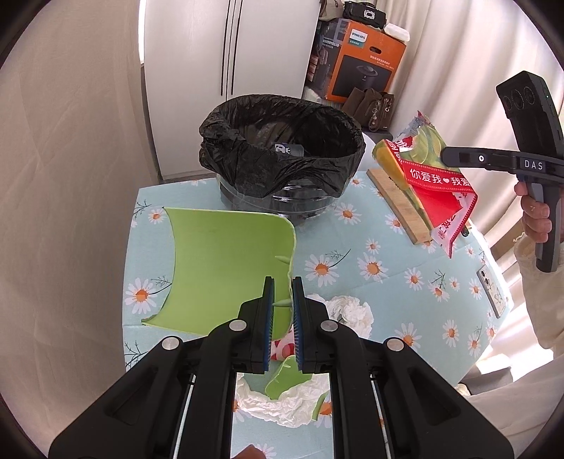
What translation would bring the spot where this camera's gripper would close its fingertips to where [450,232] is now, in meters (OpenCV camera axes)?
(0.151, -0.033, 0.020)

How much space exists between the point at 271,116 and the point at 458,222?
1.268 feet

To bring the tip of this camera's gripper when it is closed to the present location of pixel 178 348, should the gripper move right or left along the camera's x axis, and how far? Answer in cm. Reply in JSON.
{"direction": "left", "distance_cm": 3.6}

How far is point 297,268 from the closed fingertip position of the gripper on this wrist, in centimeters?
23.1

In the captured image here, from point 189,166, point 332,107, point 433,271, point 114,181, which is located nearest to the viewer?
point 332,107

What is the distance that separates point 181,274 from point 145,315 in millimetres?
217

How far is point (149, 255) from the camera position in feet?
1.064

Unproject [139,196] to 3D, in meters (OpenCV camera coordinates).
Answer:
(-0.311, -0.072, 0.399)

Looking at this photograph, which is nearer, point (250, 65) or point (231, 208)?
point (231, 208)

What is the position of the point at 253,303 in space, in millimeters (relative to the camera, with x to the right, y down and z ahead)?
(-13, 34, 95)

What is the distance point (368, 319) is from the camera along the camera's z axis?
0.969ft

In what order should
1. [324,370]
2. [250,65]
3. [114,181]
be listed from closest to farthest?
[324,370] < [114,181] < [250,65]

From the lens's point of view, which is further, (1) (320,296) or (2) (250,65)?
(2) (250,65)

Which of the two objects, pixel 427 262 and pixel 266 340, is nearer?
pixel 266 340

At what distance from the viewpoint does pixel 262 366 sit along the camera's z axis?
0.218 ft

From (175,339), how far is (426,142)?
0.222 metres

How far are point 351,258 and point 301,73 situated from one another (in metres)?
1.271

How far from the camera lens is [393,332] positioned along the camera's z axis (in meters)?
0.304

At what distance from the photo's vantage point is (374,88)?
1028 millimetres

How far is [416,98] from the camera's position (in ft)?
2.904

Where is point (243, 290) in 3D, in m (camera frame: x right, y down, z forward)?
(-0.023, 0.036, 0.126)

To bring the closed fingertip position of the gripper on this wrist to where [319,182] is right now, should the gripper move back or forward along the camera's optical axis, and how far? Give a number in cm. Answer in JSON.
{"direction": "forward", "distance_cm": 13.0}

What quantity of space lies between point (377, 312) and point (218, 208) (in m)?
0.352

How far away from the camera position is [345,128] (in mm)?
353

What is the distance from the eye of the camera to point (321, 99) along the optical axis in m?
1.104

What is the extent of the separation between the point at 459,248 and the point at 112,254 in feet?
3.534

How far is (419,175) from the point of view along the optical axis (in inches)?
5.86
